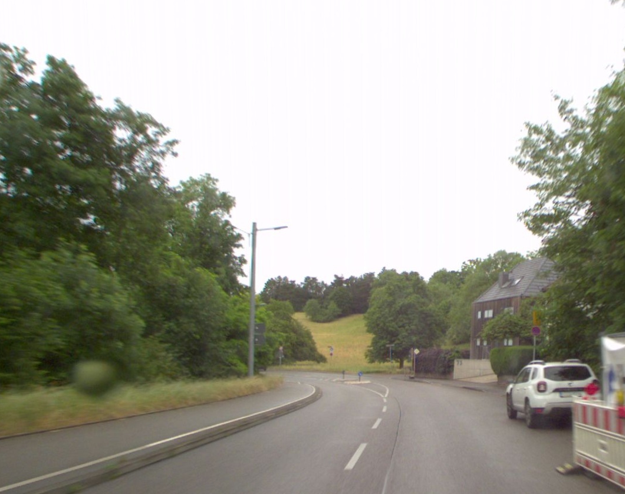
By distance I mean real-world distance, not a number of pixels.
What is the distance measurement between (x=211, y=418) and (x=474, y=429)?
714 centimetres

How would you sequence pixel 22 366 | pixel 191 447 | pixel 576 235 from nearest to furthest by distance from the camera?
pixel 191 447 → pixel 22 366 → pixel 576 235

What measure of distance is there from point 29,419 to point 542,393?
36.2 feet

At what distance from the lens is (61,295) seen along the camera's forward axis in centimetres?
1882

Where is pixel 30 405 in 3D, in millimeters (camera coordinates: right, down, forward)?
(-5622, 3278, 12414)

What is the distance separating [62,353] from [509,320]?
26.3m

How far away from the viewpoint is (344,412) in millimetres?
19458

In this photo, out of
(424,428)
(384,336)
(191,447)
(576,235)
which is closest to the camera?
(191,447)

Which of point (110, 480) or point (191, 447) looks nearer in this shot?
point (110, 480)

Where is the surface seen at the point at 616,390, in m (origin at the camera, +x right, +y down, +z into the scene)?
(3.31, 1.49, 5.62)

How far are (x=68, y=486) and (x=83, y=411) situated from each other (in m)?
6.68

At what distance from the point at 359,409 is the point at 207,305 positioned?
1095 cm

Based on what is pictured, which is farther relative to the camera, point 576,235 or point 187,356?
point 187,356

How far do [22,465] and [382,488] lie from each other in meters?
5.33

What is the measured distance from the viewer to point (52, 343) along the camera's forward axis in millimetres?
16883

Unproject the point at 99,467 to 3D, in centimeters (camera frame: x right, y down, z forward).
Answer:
(-305, 320, 853)

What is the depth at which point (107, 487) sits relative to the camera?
7652 mm

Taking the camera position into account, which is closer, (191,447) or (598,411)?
(598,411)

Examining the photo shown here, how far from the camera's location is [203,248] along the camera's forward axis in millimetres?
50876

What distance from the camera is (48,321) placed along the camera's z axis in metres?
19.6

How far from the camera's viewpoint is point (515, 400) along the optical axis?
49.1 feet

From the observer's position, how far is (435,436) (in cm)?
1175

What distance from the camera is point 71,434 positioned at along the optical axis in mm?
12039
